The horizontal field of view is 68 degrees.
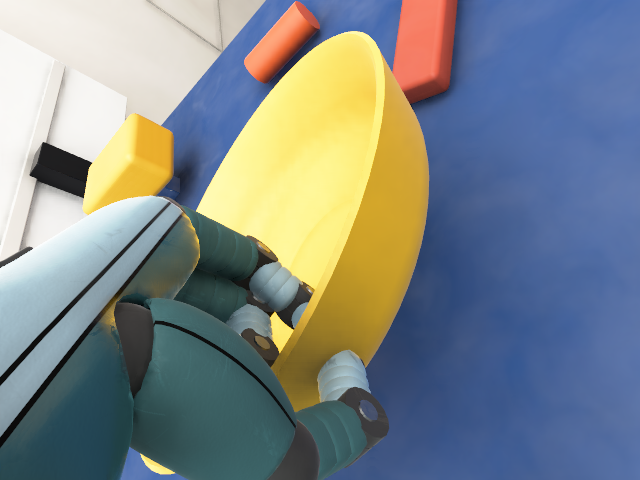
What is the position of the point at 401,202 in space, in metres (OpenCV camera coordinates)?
(0.024, -0.011, 0.137)

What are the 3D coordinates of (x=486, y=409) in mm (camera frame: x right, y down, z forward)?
(73, 74, 206)

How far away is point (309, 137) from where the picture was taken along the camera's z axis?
261mm

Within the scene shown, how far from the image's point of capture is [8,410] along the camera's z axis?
54 mm

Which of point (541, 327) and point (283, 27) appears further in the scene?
point (283, 27)

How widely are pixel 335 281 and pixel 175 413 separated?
5.5 cm

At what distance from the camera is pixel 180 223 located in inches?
4.33

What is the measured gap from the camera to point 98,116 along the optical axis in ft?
2.353

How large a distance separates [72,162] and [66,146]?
0.063 meters

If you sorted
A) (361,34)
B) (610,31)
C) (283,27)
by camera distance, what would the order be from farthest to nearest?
(283,27), (610,31), (361,34)

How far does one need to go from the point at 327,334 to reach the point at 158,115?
882 millimetres

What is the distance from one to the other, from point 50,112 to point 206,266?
0.641 metres

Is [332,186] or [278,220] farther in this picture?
[278,220]

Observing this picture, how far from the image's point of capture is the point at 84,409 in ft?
0.202

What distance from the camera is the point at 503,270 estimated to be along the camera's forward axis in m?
0.222

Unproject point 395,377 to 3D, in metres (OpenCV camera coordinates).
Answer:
(0.039, 0.071, 0.244)

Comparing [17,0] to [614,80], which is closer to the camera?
[614,80]

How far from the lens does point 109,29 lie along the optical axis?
0.940 metres

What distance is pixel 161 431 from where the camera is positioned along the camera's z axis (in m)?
0.075

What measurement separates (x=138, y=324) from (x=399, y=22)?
0.962ft

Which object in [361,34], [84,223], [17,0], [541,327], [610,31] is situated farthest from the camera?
[17,0]

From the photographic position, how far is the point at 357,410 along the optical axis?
0.375 ft

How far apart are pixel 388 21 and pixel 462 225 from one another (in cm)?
18.7
